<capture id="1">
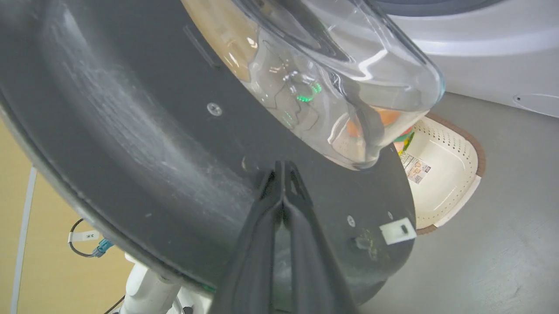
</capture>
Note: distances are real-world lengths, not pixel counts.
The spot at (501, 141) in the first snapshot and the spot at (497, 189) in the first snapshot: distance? 10.4cm.
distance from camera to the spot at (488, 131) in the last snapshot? 46.2cm.
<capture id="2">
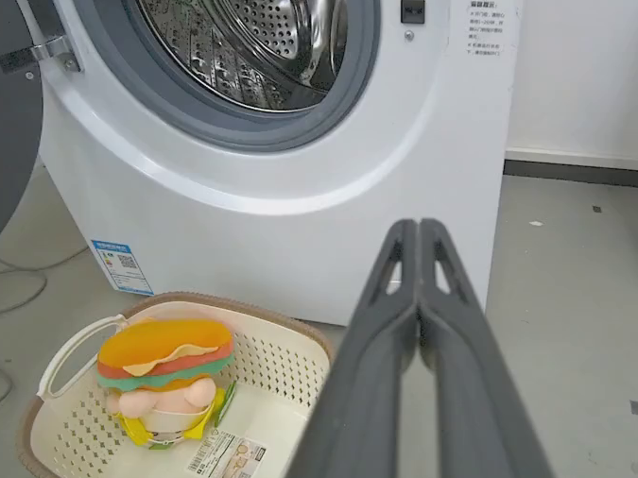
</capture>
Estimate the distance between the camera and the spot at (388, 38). 43.1cm.
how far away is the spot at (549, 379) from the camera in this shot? 62.2cm.
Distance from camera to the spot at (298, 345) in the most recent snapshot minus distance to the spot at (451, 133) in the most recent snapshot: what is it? 13.8cm.
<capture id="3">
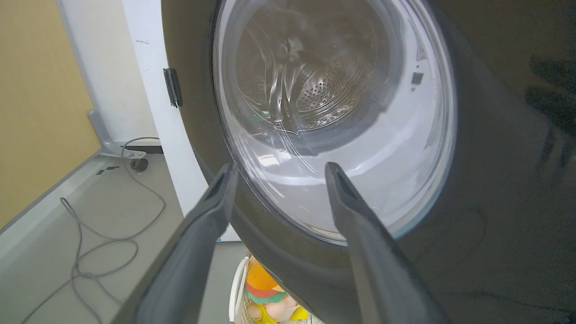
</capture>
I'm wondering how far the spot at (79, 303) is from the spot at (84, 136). 63.8cm.
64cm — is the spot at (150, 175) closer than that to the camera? No.
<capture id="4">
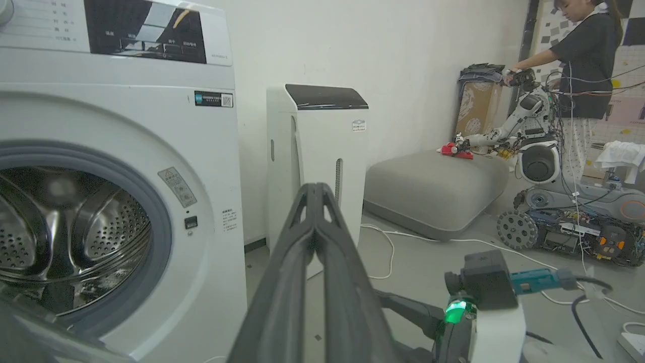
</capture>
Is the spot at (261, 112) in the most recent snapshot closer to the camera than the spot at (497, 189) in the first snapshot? No.
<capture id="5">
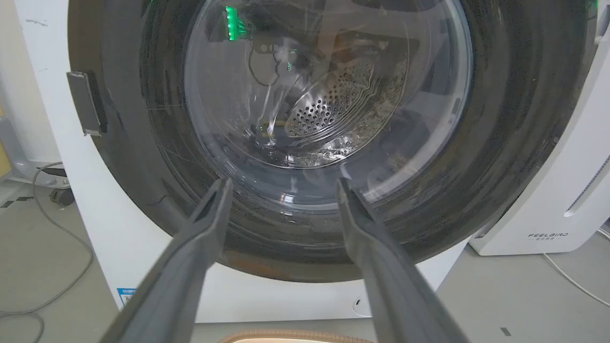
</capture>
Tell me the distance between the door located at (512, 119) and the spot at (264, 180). 30.5cm.
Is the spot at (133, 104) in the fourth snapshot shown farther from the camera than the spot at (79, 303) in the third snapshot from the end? No.
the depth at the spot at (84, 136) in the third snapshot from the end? 85.3cm.
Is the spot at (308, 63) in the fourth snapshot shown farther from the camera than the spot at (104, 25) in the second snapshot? Yes.
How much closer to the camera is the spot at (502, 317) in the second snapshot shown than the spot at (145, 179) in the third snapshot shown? 18.9cm.
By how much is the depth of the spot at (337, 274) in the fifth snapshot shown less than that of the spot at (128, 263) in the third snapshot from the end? 21.2cm.
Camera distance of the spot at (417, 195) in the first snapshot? 53.1cm.
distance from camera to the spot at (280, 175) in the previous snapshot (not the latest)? 89.1cm.
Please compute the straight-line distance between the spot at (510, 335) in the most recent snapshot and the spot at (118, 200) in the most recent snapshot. 83.5cm.
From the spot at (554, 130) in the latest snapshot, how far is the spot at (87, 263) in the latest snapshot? 90.0cm.
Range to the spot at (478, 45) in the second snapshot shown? 38.4cm.
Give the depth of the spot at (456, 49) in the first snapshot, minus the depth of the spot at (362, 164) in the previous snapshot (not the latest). -63.2cm.
